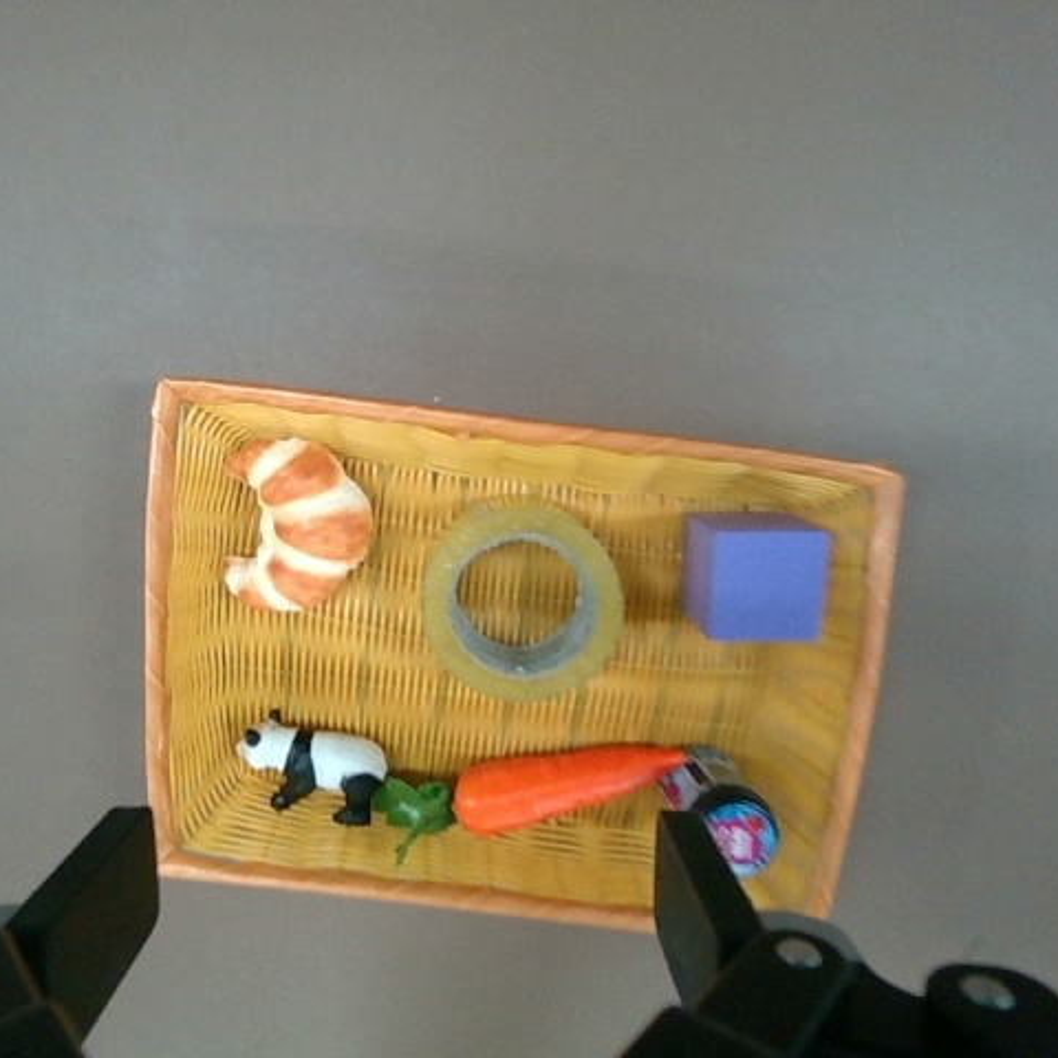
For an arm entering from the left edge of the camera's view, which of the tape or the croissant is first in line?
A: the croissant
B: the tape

A

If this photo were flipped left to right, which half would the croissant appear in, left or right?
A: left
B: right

B

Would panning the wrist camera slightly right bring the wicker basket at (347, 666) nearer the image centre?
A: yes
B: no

B

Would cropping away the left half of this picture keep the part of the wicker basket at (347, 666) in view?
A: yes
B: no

B

